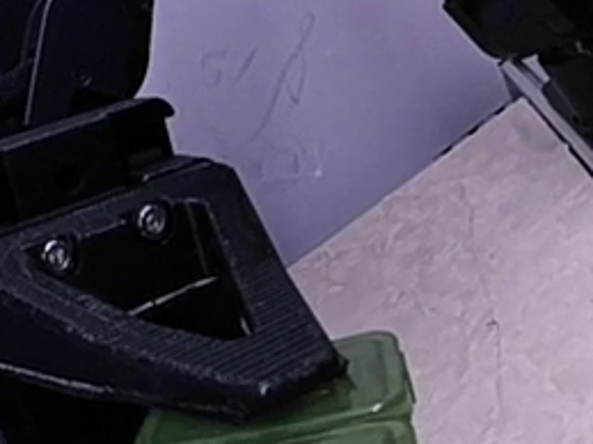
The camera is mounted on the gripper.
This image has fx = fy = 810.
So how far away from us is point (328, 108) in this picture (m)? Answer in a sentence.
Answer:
Point (328, 108) sits 0.742 meters from the camera.
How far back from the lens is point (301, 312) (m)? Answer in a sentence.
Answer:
In camera coordinates, point (301, 312) has a depth of 0.126 meters.
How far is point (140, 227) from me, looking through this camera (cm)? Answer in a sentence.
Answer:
In this image, the depth of point (140, 227) is roughly 15.7 centimeters.
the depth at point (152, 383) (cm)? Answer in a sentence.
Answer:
Relative to the camera, point (152, 383) sits at a depth of 12.0 centimeters.
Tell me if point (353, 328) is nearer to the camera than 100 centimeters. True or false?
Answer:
true
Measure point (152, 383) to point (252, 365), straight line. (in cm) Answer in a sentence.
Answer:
In the real scene, point (152, 383) and point (252, 365) are separated by 1.7 centimeters, point to point.
